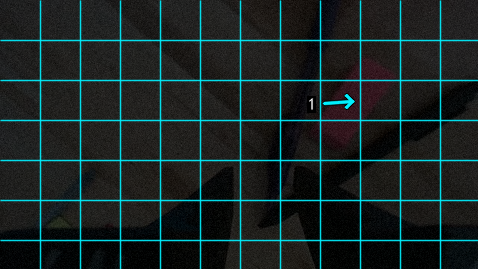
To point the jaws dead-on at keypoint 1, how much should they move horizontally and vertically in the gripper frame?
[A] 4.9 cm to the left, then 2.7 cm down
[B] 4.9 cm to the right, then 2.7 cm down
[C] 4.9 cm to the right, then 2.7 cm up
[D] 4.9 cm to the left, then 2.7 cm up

C

